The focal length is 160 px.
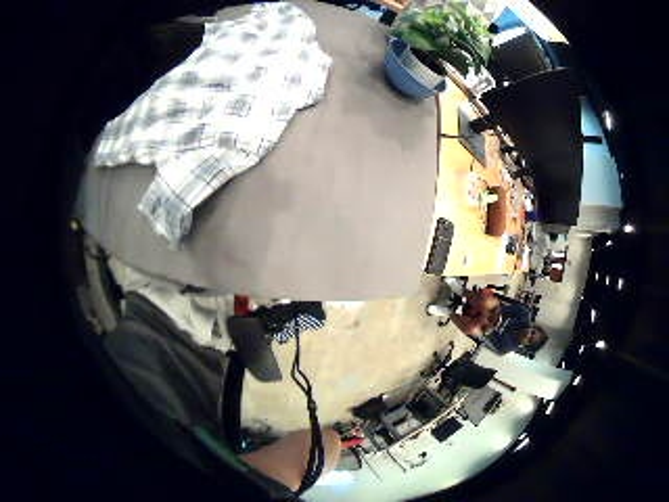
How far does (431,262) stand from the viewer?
1.391 feet
